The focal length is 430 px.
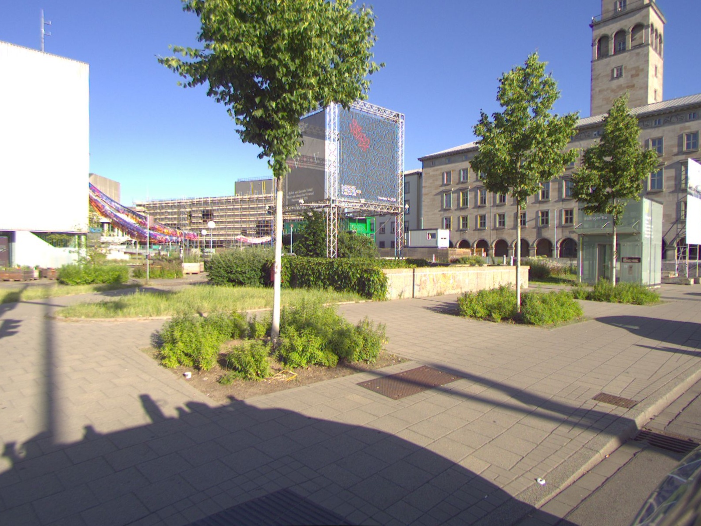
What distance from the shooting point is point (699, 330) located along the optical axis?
9078 mm

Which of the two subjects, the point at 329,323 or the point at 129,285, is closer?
the point at 329,323

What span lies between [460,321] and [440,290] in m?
5.84

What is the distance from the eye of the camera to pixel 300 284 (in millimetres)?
15655

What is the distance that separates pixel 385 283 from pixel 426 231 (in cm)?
5999

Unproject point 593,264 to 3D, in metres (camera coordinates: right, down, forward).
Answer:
(12.30, 0.07, 22.59)

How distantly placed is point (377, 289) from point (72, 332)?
8043 mm

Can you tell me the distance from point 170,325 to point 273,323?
1632 mm

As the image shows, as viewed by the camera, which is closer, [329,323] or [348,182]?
[329,323]

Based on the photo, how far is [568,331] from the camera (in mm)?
8391

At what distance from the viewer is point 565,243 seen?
229ft

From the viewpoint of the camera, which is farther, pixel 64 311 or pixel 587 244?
pixel 587 244

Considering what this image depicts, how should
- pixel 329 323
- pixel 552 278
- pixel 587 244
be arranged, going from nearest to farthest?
pixel 329 323 → pixel 587 244 → pixel 552 278

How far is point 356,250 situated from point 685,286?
52.9 ft

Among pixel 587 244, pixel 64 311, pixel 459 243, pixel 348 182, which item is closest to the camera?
pixel 64 311

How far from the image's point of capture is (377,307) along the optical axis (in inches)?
428

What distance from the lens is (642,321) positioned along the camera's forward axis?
1008 cm

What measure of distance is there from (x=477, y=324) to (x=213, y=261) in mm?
12423

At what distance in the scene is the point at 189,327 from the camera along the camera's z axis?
5779mm

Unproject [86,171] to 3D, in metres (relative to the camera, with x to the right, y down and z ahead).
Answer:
(-17.58, -5.87, 28.21)

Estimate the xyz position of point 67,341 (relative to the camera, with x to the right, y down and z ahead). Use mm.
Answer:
(-4314, 1151, 6473)

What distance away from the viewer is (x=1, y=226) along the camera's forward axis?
82.8 ft

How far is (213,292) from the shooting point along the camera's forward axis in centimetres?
1292
